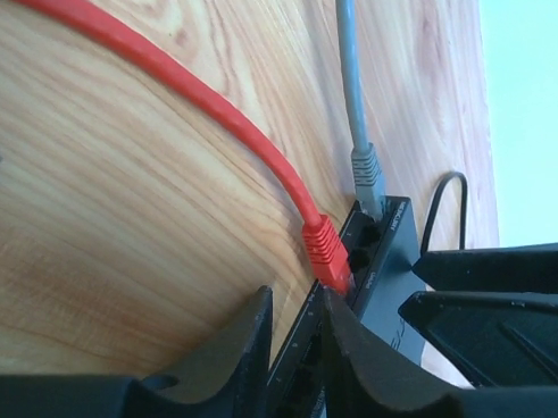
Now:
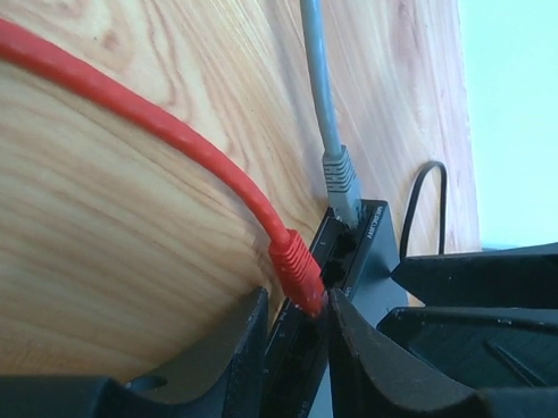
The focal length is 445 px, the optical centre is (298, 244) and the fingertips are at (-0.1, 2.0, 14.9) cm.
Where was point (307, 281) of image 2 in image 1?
[335, 263]
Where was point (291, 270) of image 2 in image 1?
[321, 251]
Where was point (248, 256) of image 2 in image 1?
[283, 237]
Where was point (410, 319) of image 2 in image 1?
[430, 303]
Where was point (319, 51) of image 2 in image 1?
[352, 55]
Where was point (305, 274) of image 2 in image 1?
[333, 256]
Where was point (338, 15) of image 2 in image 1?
[367, 27]
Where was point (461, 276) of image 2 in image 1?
[479, 270]
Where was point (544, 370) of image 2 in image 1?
[557, 352]
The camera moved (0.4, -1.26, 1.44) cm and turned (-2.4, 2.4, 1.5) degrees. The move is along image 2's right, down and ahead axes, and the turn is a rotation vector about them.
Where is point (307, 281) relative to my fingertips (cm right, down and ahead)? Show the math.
Same point in image 1: (335, 263)
Lens distortion: small
Without the rotation = (335, 263) rotated by (2.4, -2.4, -1.5) degrees = (316, 244)
Disparity in y = 244 − 281 = -37 px
Pixels from centre = 244 − 244 = 0 px
Depth = (focal length × move down − pixels from centre × move ahead) / disparity = (445 × (-1.26) − 0 × 1.44) / (-37) = (-560.7 − 0) / (-37) = -560.7 / (-37) = 15.2 cm
Right of the camera = (x − centre x) × depth / focal length = (307 − 298) × 15.2 / 445 = 0.3 cm
Down from the camera = (y − centre y) × depth / focal length = (281 − 244) × 15.2 / 445 = 1.3 cm
From the fingertips = (right, down, depth) − fingertips = (0.3, 1.3, 15.2) − (-0.1, 2.0, 14.9) = (0.4, -0.7, 0.3) cm
Is that point where the fingertips would close? maybe
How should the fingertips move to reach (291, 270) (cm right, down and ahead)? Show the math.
Same point in image 1: (321, 251)
Lens distortion: small
Without the rotation = (321, 251) rotated by (2.4, -2.4, -1.5) degrees = (302, 232)
Disparity in y = 232 − 270 = -38 px
Pixels from centre = 232 − 244 = -12 px
Depth = (focal length × move down − pixels from centre × move ahead) / disparity = (445 × (-1.26) − (-12) × 1.44) / (-38) = (-560.7 − (-17.28)) / (-38) = -543.42 / (-38) = 14.3 cm
Right of the camera = (x − centre x) × depth / focal length = (291 − 298) × 14.3 / 445 = -0.2 cm
Down from the camera = (y − centre y) × depth / focal length = (270 − 244) × 14.3 / 445 = 0.8 cm
From the fingertips = (right, down, depth) − fingertips = (-0.2, 0.8, 14.3) − (-0.1, 2.0, 14.9) = (-0.1, -1.2, -0.6) cm
Is that point where the fingertips would close? maybe
